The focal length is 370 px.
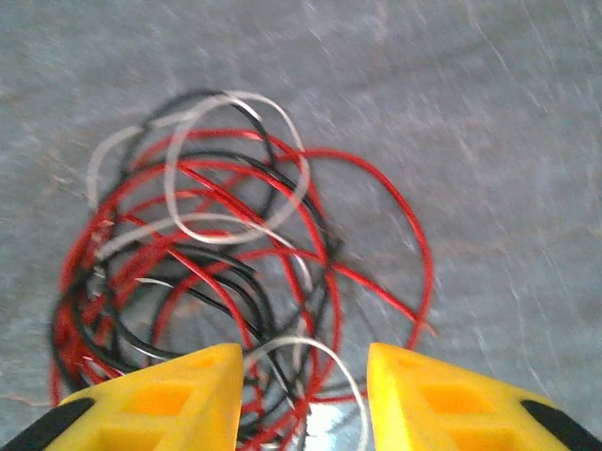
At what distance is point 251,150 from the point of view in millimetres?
181

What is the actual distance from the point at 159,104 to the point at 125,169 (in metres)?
0.039

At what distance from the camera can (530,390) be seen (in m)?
0.155

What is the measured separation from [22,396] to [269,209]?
18.9cm

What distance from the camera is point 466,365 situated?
0.526 ft

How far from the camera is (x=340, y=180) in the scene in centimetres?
17.1

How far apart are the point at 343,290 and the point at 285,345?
40mm

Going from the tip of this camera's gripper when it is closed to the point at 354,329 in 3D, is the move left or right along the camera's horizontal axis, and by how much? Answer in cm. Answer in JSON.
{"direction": "right", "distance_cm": 2.3}

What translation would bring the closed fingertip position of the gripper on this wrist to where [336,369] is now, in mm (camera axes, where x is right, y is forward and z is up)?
(14, 80, -34)

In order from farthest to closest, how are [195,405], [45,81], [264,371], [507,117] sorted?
[45,81] → [264,371] → [507,117] → [195,405]

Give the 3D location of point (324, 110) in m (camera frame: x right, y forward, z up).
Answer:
(0.009, 0.173, 0.053)

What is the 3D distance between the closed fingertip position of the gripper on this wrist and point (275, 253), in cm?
8.4

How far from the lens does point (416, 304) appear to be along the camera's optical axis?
165 millimetres

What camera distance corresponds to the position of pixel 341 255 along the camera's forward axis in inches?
6.77

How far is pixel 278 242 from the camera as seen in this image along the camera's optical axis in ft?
0.578

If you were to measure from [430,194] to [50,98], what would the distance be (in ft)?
0.701

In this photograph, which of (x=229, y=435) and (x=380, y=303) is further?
(x=380, y=303)

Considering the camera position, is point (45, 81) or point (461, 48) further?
point (45, 81)

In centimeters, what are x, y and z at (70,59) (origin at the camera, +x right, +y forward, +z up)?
(-13.1, 20.4, 9.1)

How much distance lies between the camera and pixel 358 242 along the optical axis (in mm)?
170

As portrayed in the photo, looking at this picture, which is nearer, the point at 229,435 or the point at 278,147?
the point at 229,435

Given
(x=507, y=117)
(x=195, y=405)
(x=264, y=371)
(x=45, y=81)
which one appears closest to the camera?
(x=195, y=405)

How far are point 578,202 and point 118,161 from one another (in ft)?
0.722

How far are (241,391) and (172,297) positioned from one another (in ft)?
0.338

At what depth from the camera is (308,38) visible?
6.84 inches

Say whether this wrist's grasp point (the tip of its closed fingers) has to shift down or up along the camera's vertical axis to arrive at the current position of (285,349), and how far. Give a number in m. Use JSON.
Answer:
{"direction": "down", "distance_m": 0.027}

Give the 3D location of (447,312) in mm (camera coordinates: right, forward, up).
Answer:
(63, 162, -40)
